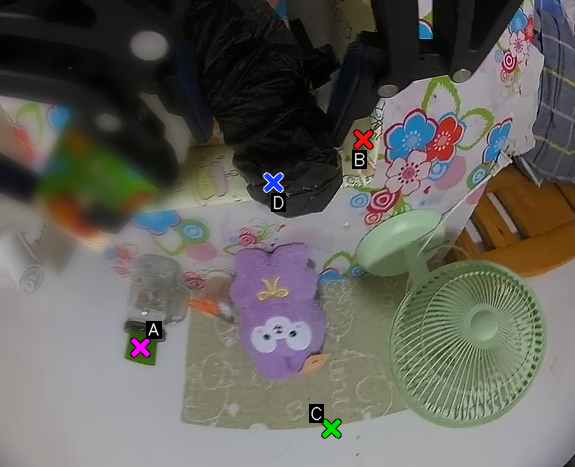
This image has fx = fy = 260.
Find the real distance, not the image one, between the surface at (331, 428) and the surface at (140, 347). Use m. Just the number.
0.333
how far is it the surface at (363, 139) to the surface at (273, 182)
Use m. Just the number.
0.105
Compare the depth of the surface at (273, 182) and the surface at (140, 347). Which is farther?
surface at (140, 347)
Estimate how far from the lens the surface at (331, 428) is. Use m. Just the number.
0.346
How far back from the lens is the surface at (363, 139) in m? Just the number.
0.180
